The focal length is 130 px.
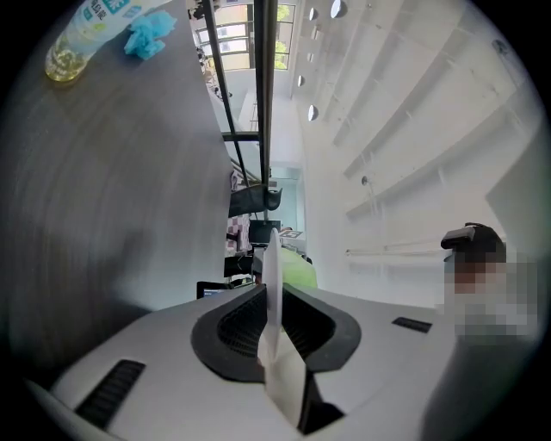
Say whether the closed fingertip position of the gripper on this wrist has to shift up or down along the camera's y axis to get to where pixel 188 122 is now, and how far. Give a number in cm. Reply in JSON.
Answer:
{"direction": "up", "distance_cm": 34.4}

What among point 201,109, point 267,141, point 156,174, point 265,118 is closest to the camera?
point 156,174

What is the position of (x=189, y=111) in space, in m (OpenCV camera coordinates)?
(-0.252, -0.328, 0.279)

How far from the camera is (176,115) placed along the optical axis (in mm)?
230

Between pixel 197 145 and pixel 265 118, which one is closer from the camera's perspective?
pixel 197 145

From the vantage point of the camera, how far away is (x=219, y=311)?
6.2cm

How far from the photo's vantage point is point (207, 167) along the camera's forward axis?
475 millimetres

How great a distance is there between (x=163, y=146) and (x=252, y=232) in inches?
59.86

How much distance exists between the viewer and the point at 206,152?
0.441 meters

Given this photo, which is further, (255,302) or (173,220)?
(173,220)

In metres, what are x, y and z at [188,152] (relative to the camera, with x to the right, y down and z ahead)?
(-0.261, -0.209, 0.331)

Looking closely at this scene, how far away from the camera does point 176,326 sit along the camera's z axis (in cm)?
4.2

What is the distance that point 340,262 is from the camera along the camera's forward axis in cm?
332.0

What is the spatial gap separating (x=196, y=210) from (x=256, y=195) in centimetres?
61.0

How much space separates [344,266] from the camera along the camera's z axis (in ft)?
10.746

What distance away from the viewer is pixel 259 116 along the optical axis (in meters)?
0.513

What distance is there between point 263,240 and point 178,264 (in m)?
1.398

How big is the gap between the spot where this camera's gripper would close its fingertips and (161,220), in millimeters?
309

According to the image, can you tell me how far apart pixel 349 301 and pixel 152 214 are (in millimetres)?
351

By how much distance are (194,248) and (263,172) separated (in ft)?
2.421

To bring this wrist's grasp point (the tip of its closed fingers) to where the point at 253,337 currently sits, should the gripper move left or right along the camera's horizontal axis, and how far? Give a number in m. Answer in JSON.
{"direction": "left", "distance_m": 0.024}

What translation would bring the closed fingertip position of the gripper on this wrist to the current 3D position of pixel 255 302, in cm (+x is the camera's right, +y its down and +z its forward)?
(-2.2, 0.9, -2.1)

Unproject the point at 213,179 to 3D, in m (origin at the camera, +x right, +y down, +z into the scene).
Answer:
(-0.275, -0.187, 0.540)

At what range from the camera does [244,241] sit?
140.6 centimetres

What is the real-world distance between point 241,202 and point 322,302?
1042mm

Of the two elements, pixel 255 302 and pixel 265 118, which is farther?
pixel 265 118

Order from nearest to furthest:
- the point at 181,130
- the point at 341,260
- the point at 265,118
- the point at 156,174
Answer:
1. the point at 156,174
2. the point at 181,130
3. the point at 265,118
4. the point at 341,260
